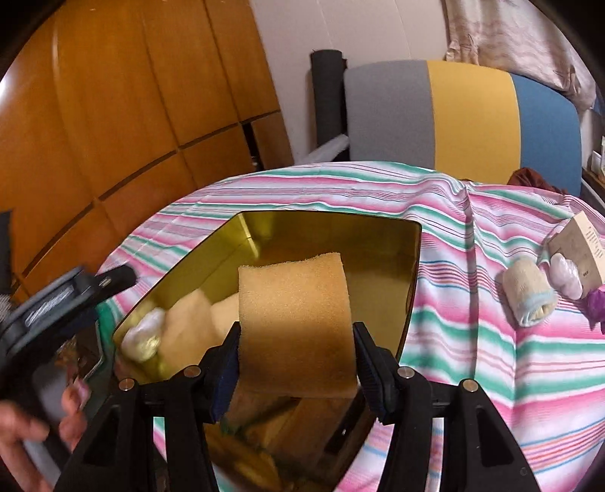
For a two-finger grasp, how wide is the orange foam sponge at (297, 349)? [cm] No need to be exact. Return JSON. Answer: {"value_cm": 5}
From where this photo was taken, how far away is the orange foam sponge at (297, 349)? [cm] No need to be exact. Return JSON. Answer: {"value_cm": 10}
